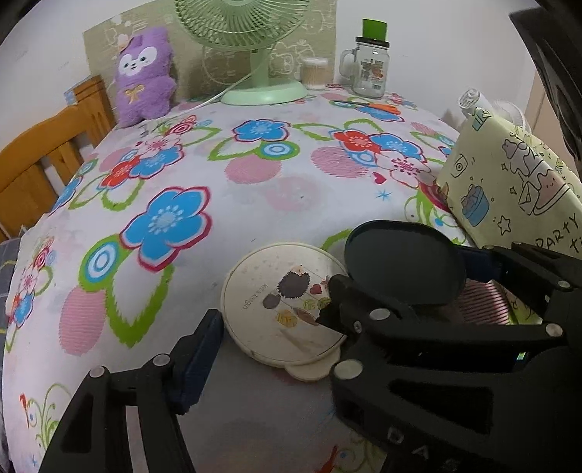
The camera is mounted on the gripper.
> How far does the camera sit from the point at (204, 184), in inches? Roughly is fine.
8 inches
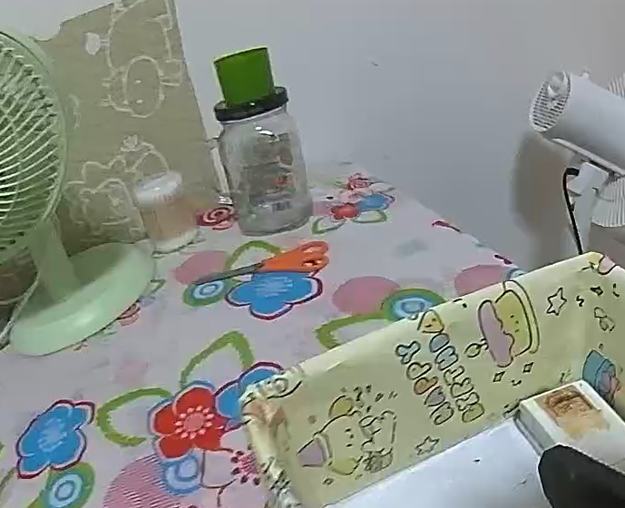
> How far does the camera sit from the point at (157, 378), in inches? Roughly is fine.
16 inches
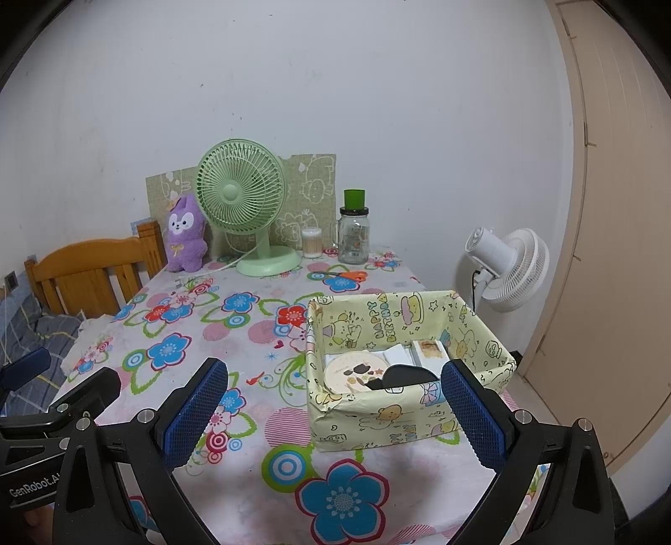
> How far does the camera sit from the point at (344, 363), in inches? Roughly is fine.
11 inches
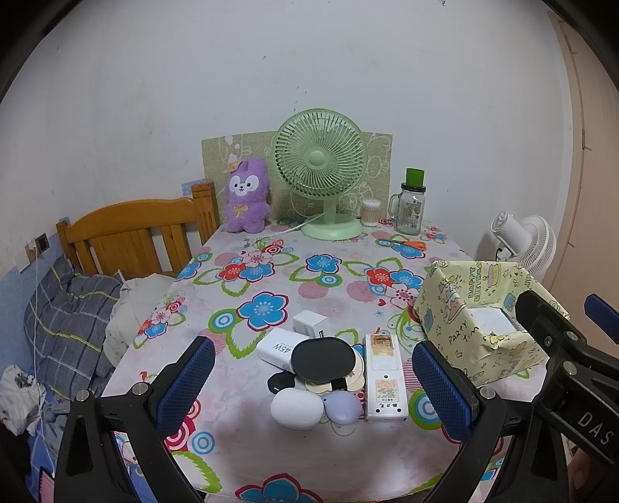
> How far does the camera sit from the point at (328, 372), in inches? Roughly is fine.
9 inches
